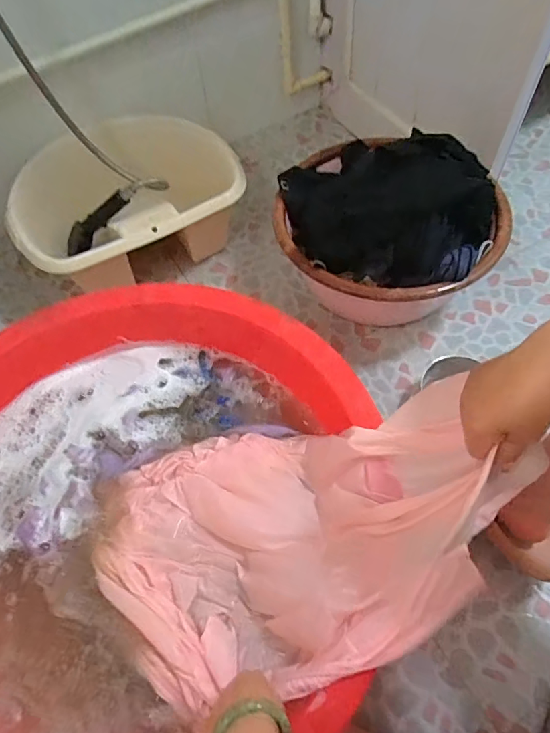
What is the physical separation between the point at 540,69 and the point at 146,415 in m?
0.983

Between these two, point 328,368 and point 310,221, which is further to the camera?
point 310,221

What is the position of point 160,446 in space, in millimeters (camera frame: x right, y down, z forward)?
(-176, 123, 694)

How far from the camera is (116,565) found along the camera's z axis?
595 millimetres

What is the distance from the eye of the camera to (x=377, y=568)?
0.493 m

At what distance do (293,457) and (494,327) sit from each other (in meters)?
0.488

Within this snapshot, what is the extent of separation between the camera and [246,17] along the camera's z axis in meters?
1.017

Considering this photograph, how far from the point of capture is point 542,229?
1018 mm

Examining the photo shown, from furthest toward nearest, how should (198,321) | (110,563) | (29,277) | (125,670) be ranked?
(29,277) > (198,321) > (110,563) > (125,670)

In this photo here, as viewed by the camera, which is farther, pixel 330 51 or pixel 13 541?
pixel 330 51

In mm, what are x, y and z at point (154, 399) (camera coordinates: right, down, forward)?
(-196, 55, 744)

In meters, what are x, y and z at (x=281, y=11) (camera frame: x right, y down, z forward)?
(0.013, -0.770, 1.048)

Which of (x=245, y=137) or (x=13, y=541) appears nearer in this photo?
(x=13, y=541)

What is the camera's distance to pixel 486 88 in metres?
0.999

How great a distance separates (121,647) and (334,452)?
0.363 m

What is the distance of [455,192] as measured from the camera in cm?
73.4

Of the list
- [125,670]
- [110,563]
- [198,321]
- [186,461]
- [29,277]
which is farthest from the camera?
[29,277]

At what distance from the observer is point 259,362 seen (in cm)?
75.1

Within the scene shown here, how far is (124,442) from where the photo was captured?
2.284ft

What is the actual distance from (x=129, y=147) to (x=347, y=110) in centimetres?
56.2

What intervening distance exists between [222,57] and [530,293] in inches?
33.56

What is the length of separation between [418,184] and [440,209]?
0.052m

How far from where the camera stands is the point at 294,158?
117.4 centimetres
